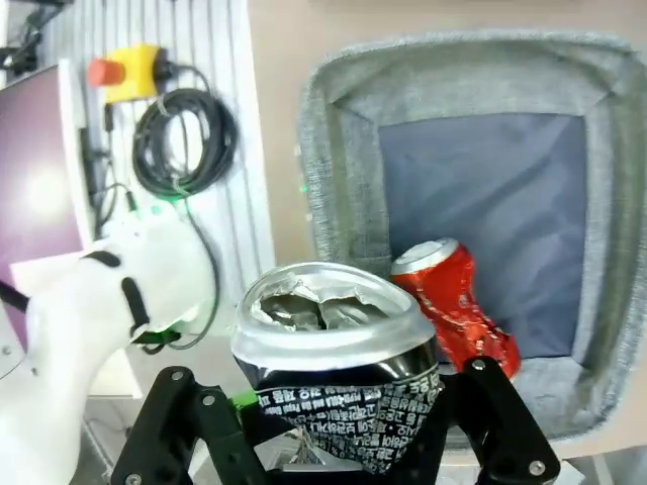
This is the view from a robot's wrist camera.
Relative to the camera, the red can at (455,308) sits at a depth of 247 mm.
The Euclidean distance from the spot at (637,268) to the red can at (455,308) measures 139 mm.
Relative to the spot at (392,415), the spot at (637,268) is further back by 93 mm.
The spot at (183,243) appears at a camera distance of 461 mm.
distance from the spot at (183,243) to the spot at (405,86) is roughly 348 mm
